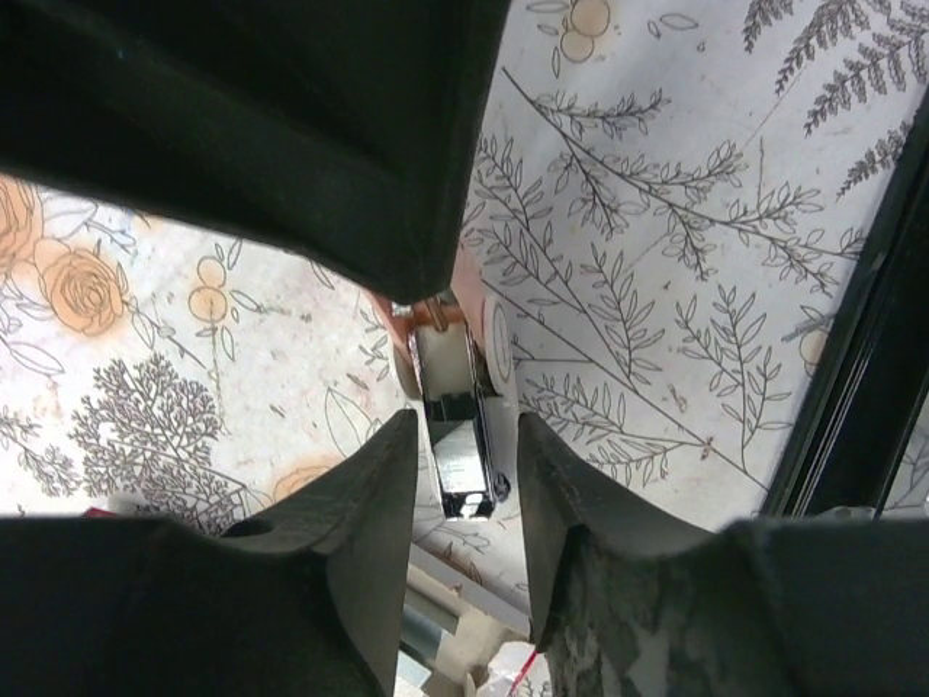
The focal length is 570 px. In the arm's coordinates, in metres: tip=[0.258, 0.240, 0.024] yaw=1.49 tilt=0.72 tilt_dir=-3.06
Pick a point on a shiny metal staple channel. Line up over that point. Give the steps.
Shiny metal staple channel: at (468, 437)
Where the gripper would land: (467, 426)
Error right in the picture: about 0.000 m
Error up in the picture: about -0.003 m
Picture right, in the arm's axes = (cos(yaw), sin(yaw)) = (cos(1.49), sin(1.49)) = (0.081, 0.997)
Picture up, in the arm's axes = (-sin(yaw), cos(yaw)) = (-0.997, 0.081)
Move = error right * picture right + error up * picture up = 0.000 * (0.081, 0.997) + (-0.003) * (-0.997, 0.081) = (0.003, 0.000) m
Goal = tip + move = (0.258, 0.240) + (0.003, 0.000) = (0.261, 0.240) m
Length of the move = sqrt(0.003^2 + 0.000^2) = 0.003 m
Already lined up (within 0.02 m)? 0.003 < 0.02, so yes
